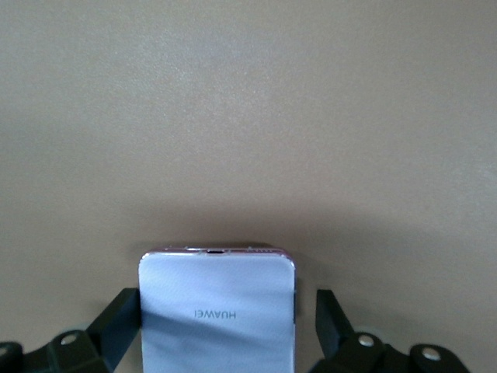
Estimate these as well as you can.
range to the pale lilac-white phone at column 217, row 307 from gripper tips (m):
0.027
